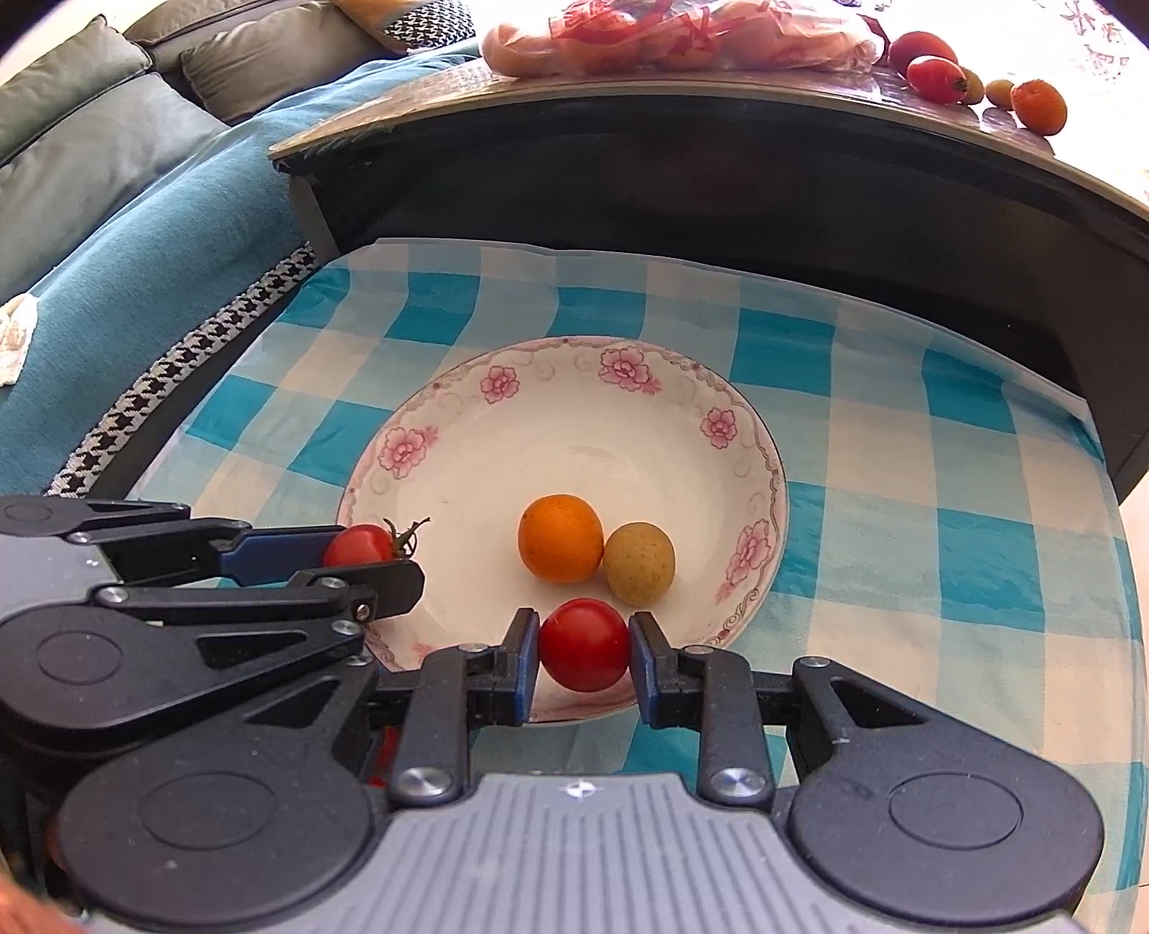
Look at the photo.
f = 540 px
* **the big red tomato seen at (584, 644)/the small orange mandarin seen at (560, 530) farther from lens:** The small orange mandarin
